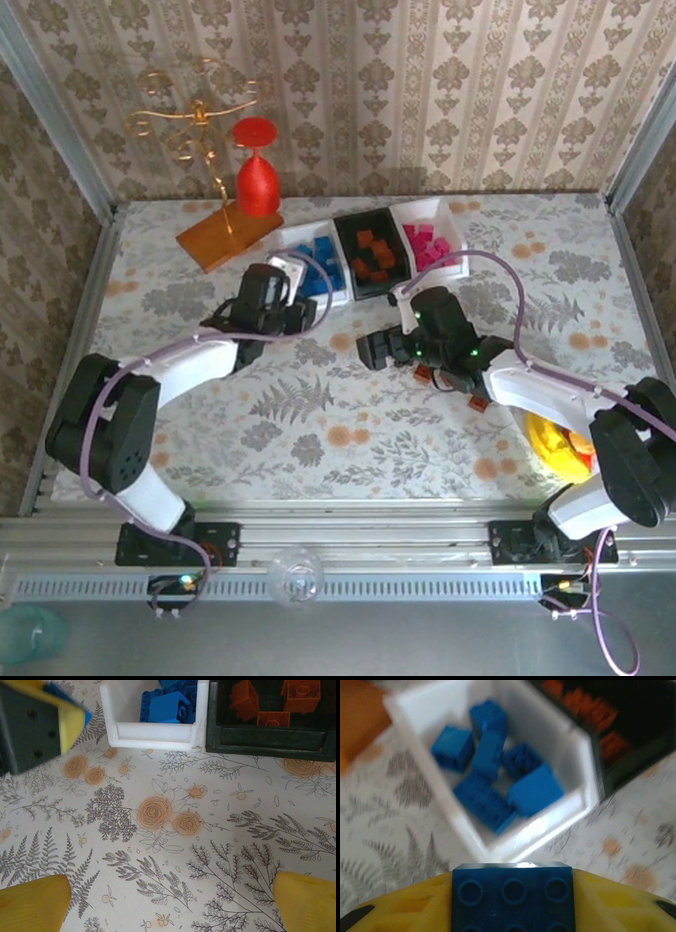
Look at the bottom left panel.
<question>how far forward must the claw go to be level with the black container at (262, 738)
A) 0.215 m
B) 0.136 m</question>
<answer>B</answer>
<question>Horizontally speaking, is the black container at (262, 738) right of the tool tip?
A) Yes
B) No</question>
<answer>A</answer>
